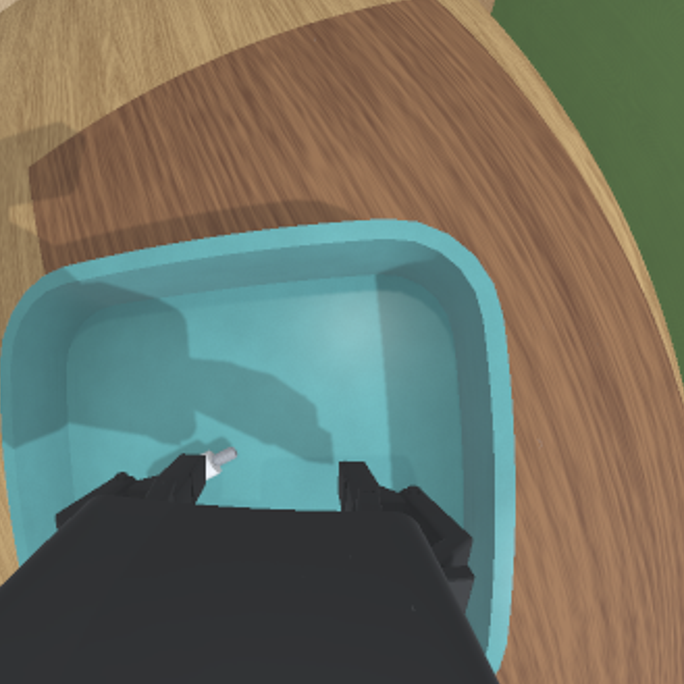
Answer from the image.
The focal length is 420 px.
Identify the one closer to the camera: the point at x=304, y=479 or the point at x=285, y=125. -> The point at x=304, y=479.
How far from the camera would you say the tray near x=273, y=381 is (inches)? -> 7.2 inches.
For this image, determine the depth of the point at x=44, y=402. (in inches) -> 6.5 inches.
